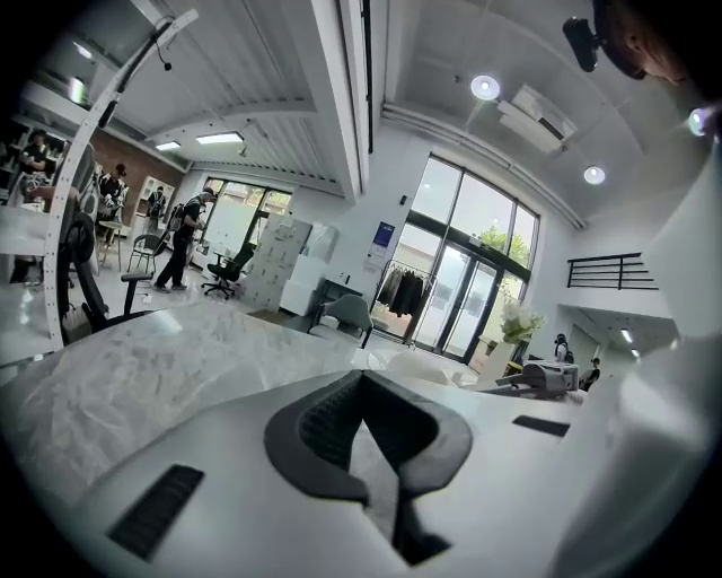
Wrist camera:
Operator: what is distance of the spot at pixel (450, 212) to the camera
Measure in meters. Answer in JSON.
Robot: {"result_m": 3.31}
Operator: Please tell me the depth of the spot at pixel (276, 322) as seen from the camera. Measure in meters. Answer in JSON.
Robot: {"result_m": 2.45}
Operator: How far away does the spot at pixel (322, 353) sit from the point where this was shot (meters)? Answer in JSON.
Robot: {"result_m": 0.47}
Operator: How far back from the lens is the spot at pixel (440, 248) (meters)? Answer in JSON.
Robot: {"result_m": 3.35}
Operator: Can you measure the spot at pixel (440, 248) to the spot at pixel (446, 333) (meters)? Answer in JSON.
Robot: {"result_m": 1.83}
